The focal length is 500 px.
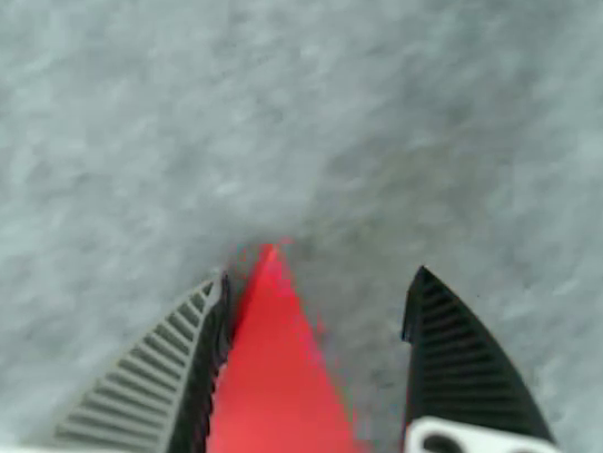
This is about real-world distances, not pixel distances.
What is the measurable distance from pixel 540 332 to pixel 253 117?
100mm

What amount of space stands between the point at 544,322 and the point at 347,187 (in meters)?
0.071

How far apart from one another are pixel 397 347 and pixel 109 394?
0.077 metres

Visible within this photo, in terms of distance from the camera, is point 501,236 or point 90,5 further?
point 501,236

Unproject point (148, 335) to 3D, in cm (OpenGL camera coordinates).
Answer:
(-3.0, -2.1, -9.7)

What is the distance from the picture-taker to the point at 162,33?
0.323 feet

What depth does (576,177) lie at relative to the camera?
0.131 m

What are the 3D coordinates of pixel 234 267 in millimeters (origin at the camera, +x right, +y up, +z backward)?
(-16, -10, -117)

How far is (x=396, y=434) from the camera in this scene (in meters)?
0.143

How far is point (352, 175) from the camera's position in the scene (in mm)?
117

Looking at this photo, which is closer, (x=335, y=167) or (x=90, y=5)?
(x=90, y=5)

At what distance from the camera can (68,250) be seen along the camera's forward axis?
0.107 meters

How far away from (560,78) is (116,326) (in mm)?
119

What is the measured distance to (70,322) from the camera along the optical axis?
112mm

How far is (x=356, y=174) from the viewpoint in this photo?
4.61 inches

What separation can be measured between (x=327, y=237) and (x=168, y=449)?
0.061m

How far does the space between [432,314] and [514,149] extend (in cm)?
4.7

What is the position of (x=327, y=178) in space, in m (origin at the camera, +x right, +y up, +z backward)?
(0.006, 0.011, -0.116)

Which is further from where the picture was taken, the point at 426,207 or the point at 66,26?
the point at 426,207

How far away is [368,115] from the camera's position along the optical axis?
0.372 feet

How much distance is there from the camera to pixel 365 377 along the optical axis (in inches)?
5.32
